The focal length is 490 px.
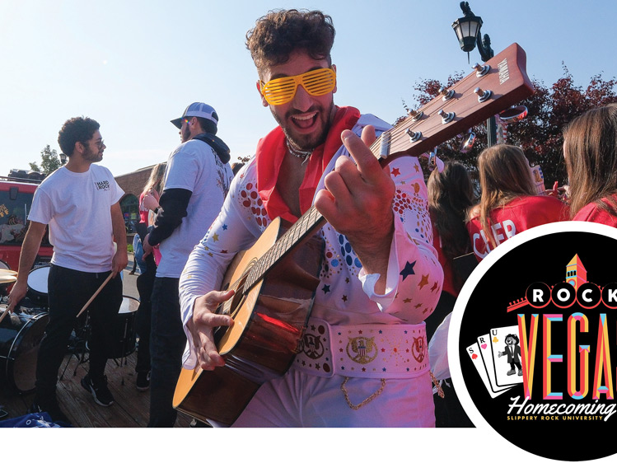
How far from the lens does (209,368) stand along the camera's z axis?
151 cm

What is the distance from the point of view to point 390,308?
104 cm

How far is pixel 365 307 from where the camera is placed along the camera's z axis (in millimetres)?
1309

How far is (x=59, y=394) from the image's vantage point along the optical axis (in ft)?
13.0

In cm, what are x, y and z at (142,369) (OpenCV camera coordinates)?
(-140, 116, 412)

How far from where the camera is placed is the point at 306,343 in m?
1.43

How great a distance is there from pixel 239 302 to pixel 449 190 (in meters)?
1.91

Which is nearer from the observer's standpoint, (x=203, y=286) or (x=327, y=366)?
(x=327, y=366)

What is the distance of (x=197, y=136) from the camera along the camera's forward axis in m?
3.34

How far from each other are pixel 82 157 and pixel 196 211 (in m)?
1.21

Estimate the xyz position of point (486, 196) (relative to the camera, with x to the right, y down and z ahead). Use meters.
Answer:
(1.00, -0.20, 2.70)

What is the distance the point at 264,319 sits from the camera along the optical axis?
1387 mm

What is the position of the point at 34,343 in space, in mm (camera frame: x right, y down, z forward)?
(-2244, 921, 4034)

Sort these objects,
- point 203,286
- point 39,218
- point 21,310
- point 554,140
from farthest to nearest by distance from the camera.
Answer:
point 554,140 > point 21,310 > point 39,218 > point 203,286

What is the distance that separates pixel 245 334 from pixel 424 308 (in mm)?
551

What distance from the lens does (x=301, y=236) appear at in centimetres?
123

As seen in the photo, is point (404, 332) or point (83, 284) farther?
point (83, 284)

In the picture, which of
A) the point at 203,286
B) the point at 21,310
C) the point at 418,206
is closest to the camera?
the point at 418,206

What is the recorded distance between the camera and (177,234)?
3.04m

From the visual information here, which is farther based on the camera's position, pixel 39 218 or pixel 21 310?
pixel 21 310

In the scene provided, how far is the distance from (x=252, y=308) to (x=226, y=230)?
0.52 m

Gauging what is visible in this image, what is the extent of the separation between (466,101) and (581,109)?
10686 mm

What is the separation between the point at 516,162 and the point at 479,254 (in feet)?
1.79
